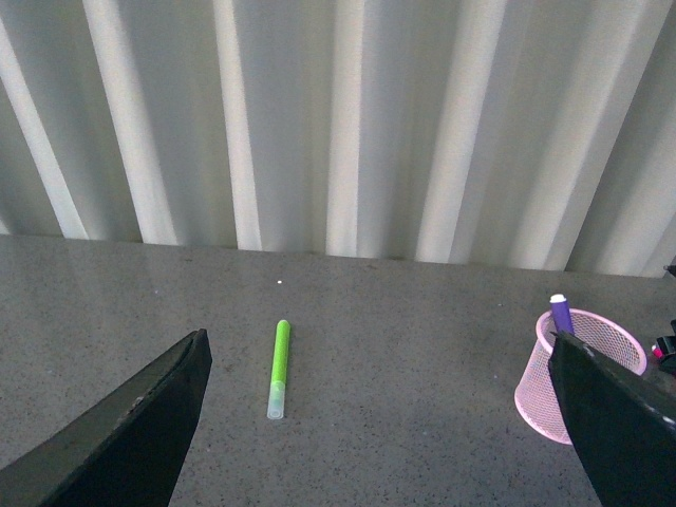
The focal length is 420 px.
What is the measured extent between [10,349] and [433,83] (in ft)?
1.990

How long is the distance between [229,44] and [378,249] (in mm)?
361

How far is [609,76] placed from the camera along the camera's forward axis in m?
0.506

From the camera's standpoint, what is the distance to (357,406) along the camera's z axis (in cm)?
42.7

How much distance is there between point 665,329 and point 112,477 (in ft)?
2.267

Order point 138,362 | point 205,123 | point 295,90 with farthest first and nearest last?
point 205,123 > point 295,90 > point 138,362

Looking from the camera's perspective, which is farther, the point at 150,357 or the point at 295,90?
the point at 295,90

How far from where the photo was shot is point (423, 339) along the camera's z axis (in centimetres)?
51.8

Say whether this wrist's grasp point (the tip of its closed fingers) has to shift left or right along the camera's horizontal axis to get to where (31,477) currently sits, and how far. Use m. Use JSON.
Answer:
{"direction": "left", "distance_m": 0.051}

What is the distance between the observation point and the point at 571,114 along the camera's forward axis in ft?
1.817

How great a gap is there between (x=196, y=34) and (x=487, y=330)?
539 mm

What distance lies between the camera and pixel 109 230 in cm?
71.0

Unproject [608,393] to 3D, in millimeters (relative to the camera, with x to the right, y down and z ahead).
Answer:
(52, 26, 80)

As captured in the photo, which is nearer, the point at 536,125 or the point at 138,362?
the point at 138,362

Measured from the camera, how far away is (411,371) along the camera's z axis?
472mm

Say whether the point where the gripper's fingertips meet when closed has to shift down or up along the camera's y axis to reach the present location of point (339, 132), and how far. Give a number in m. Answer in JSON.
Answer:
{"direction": "up", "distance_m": 0.195}

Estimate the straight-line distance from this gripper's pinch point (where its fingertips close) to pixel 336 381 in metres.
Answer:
0.368

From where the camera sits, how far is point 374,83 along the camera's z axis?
0.531m

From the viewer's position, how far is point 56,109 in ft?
1.886

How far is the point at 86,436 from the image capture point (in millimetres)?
65

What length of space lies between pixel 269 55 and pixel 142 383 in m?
0.536

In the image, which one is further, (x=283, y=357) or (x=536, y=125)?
(x=536, y=125)

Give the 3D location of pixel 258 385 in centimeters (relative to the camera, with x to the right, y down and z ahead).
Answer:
(-8.4, 13.2, 44.4)

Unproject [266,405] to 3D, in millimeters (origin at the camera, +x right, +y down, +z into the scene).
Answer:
(-72, 146, 422)

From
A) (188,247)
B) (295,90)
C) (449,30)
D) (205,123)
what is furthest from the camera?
(188,247)

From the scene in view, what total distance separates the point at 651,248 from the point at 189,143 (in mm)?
722

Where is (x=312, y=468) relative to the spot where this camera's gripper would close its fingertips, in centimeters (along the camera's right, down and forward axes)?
(-3.2, 16.1, 26.5)
